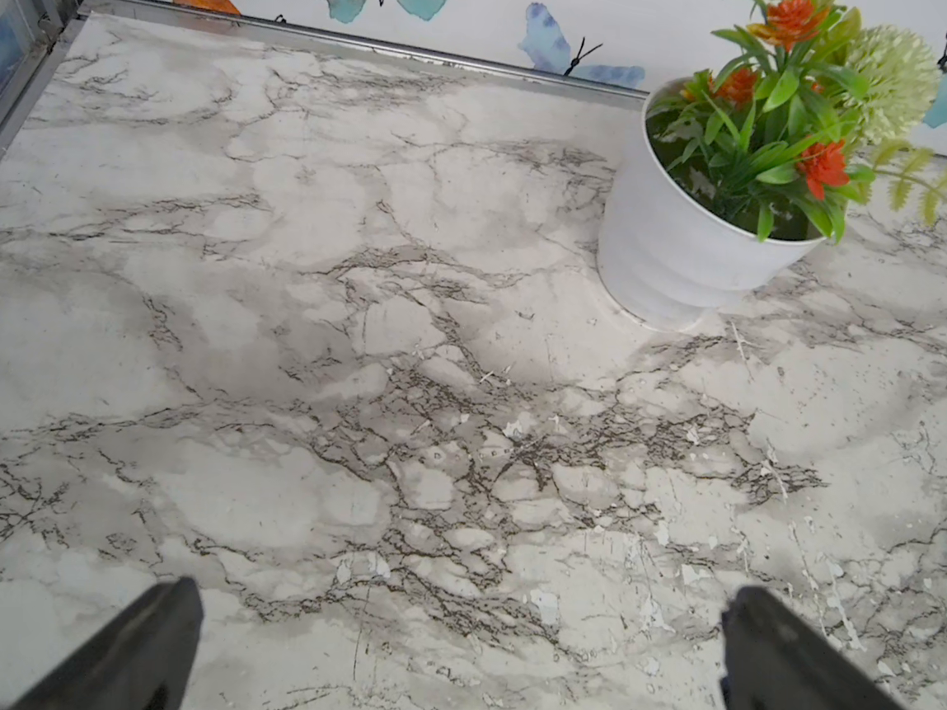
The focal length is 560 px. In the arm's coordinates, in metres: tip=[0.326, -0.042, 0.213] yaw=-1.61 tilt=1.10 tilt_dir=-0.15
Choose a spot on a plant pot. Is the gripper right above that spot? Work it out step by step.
Plant pot: pixel (683, 251)
Where the gripper would land: (367, 676)
Error right in the picture ~ 0.158 m
Error up in the picture ~ 0.186 m
Picture right, in the arm's axes = (cos(yaw), sin(yaw)) = (cos(-1.61), sin(-1.61)) = (-0.039, -0.999)
Picture up, in the arm's axes = (-sin(yaw), cos(yaw)) = (0.999, -0.039)
Move = error right * picture right + error up * picture up = 0.158 * (-0.039, -0.999) + 0.186 * (0.999, -0.039) = (0.180, -0.165) m
Goal = tip + move = (0.326, -0.042) + (0.180, -0.165) = (0.506, -0.207) m
Length of the move = sqrt(0.180**2 + (-0.165)**2) = 0.244 m
Lined up (within 0.02 m)? 0.244 >= 0.02, so no
